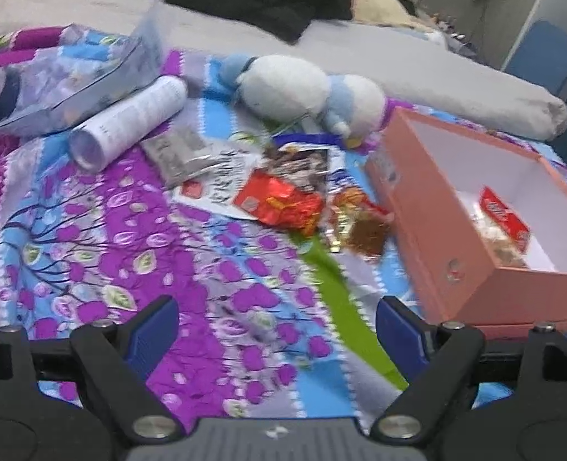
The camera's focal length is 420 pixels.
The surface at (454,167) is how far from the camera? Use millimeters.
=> The depth is 652 millimeters.
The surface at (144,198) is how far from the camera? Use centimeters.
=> Depth: 42.2 centimeters.
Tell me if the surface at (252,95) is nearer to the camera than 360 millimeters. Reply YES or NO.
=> NO
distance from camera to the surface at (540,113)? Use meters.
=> Looks like 1.108 meters.
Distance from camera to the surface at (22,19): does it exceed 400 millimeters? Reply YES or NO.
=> YES
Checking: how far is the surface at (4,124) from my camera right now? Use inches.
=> That's 15.0 inches.
